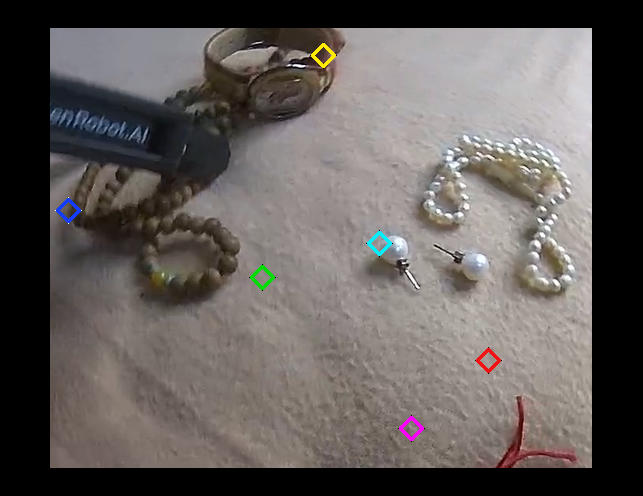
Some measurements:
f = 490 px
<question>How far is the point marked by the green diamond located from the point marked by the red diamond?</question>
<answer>The point marked by the green diamond and the point marked by the red diamond sit about 7.5cm from each other.</answer>
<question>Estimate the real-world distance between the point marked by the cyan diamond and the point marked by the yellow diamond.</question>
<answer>The real-world distance between the point marked by the cyan diamond and the point marked by the yellow diamond is approximately 10.6cm.</answer>
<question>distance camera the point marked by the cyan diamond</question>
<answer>The distance from the camera to the point marked by the cyan diamond is 15.7cm.</answer>
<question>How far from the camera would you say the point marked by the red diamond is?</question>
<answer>Looking through the camera, the point marked by the red diamond is about 12.6cm away.</answer>
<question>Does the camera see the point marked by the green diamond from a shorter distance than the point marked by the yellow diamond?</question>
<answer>yes</answer>
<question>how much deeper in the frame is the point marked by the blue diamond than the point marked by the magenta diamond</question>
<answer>From the viewpoint, the point marked by the blue diamond is farther than the point marked by the magenta diamond by approximately 8.1cm.</answer>
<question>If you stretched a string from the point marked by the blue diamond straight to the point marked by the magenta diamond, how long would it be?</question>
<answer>The distance of the point marked by the blue diamond from the point marked by the magenta diamond is about 17.4cm.</answer>
